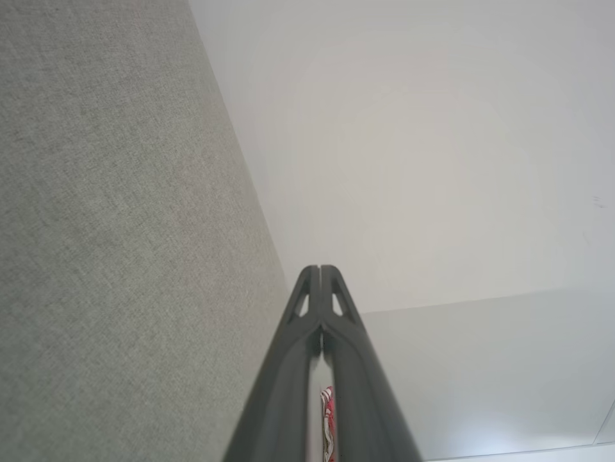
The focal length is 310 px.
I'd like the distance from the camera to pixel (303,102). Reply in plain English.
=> The depth is 508mm.
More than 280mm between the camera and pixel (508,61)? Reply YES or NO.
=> YES
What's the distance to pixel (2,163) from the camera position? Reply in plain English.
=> Close to 138mm.
